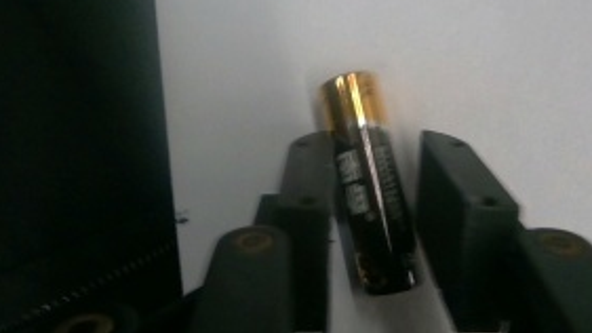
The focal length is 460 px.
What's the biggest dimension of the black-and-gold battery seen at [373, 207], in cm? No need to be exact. approx. 5 cm
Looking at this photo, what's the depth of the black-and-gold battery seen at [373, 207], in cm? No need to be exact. approx. 9 cm
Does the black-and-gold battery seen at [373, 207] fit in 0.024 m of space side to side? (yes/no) yes
